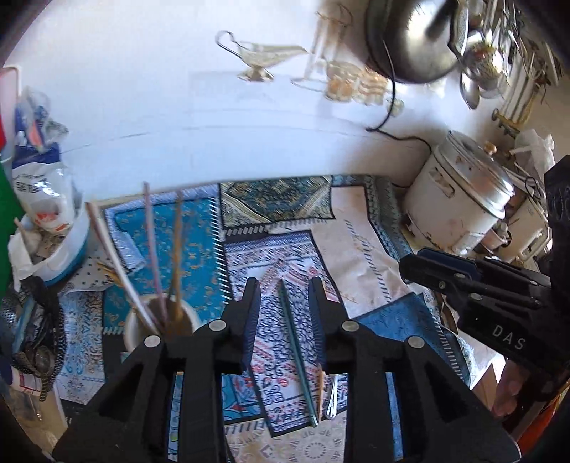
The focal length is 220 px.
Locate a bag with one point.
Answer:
(47,199)

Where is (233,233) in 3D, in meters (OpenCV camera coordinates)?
(-0.096, 0.008, 0.401)

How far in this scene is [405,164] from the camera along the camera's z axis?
1.651ft

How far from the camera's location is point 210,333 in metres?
0.07

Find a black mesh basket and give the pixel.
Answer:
(43,321)

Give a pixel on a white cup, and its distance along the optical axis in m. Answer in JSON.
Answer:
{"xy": [143, 329], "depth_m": 0.192}

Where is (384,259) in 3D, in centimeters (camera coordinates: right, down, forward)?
(20.9, 6.3, 42.7)

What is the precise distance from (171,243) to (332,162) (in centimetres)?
36.1

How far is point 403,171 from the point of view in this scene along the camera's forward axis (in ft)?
1.72

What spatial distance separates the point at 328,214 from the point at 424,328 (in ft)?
1.07

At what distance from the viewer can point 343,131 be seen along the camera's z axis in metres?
0.39

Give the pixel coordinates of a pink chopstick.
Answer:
(151, 246)

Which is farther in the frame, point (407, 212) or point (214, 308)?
point (407, 212)

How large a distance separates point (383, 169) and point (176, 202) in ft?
1.58

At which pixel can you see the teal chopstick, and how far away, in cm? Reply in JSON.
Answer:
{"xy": [298, 353], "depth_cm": 28.5}

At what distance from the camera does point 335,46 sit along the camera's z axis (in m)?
0.24

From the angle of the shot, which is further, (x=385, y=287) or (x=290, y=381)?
(x=385, y=287)

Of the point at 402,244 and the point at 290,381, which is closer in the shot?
the point at 290,381

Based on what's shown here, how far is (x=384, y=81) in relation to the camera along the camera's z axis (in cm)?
30.7

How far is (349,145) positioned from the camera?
41.7 cm

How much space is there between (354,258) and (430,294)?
0.20 meters

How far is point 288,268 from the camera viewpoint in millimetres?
375
